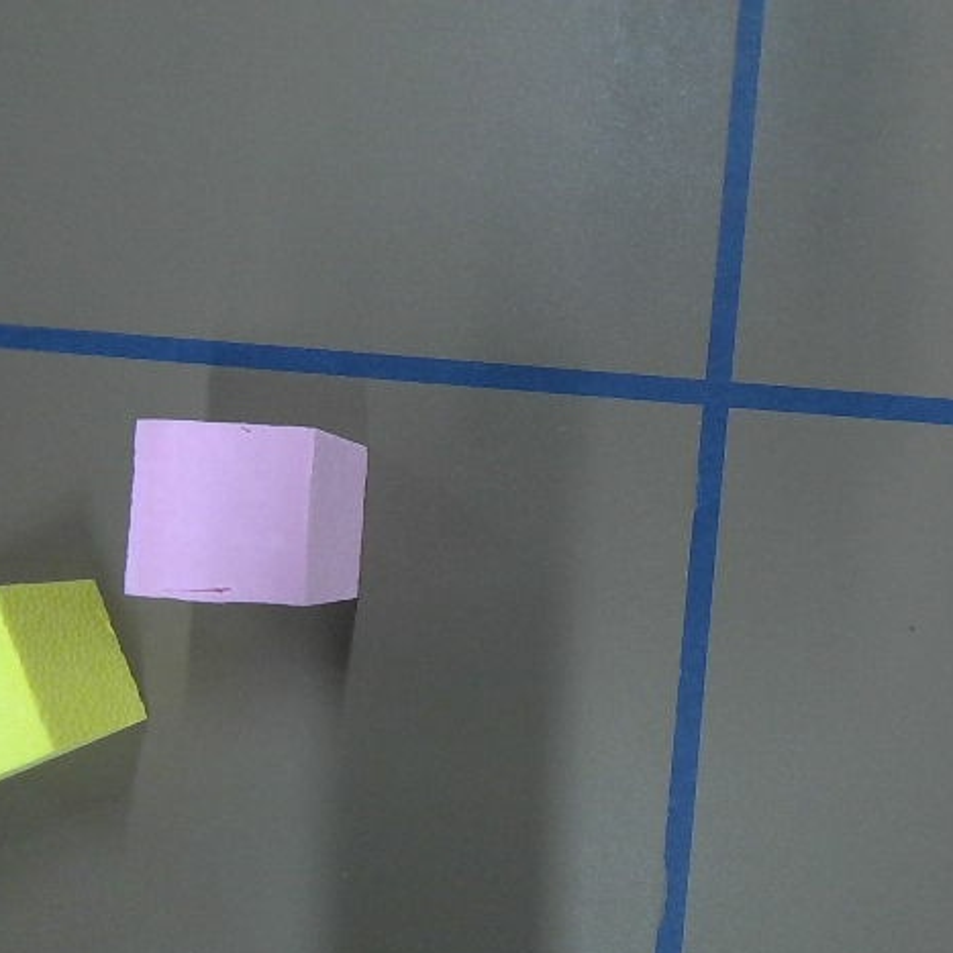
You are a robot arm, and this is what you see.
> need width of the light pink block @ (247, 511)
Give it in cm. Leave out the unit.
8.1
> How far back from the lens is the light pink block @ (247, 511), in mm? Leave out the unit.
316
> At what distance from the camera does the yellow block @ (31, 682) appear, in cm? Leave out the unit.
32.1
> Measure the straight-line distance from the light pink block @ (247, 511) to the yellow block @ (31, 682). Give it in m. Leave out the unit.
0.096
